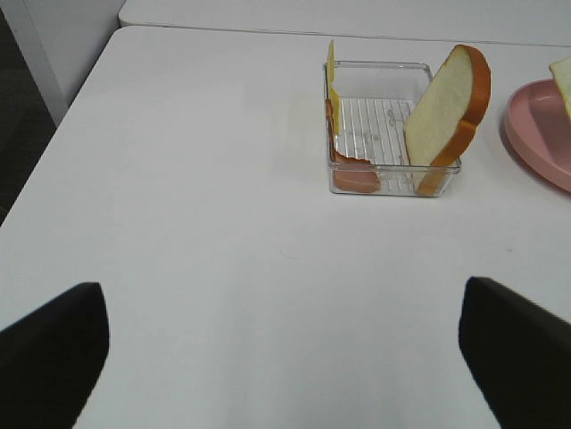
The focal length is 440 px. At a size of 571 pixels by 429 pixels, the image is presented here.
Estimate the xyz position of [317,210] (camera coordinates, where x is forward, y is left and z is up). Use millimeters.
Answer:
(459, -35, -16)

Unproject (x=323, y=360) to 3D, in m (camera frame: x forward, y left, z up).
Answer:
(0.355, -0.032, -0.133)

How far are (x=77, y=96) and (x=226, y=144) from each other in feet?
0.70

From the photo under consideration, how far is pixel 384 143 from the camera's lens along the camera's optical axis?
53.3 centimetres

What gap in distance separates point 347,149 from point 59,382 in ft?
1.49

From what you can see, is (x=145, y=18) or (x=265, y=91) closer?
(x=265, y=91)

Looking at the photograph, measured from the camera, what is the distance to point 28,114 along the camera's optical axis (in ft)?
5.56

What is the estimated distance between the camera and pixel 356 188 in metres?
0.47

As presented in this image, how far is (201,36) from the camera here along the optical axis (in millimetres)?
679

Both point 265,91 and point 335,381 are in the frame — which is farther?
point 265,91

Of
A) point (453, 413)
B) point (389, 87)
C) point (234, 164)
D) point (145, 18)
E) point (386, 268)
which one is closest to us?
point (453, 413)

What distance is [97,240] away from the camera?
424 mm

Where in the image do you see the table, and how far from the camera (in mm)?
(224, 269), 408 mm

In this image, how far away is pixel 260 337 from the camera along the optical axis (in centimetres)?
36.6

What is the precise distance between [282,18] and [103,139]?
1.203 ft

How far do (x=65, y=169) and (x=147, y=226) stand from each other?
128 millimetres

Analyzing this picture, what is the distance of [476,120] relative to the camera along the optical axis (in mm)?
401

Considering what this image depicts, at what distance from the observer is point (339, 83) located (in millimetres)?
579
